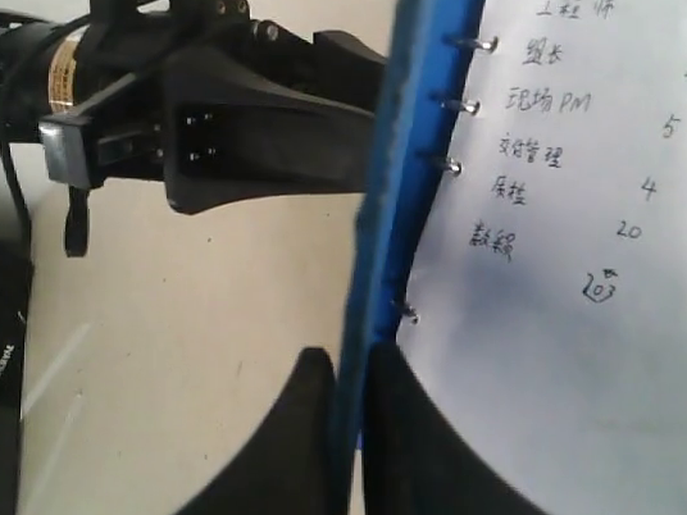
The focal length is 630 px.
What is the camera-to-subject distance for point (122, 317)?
0.506 m

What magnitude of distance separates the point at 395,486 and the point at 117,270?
1.713ft

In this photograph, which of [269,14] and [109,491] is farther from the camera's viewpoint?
[269,14]

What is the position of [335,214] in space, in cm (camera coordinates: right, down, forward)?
(-0.5, -2.4, 35.3)

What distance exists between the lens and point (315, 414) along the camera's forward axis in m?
0.092

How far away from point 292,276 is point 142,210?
0.909 feet

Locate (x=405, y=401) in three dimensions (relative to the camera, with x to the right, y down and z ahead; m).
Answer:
(0.009, 0.021, 0.096)

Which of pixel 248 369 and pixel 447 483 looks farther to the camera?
pixel 248 369

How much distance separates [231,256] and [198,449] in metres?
0.125

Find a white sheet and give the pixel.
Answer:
[582,264]

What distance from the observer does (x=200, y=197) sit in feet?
0.699

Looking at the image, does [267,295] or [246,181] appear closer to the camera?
[246,181]

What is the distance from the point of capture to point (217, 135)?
206 millimetres

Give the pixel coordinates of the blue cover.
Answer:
(377, 199)

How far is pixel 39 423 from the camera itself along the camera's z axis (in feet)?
1.754

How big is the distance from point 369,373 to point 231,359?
0.889ft

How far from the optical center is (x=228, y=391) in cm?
35.3

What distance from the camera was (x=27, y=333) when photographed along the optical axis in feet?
2.190

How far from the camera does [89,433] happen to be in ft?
1.502
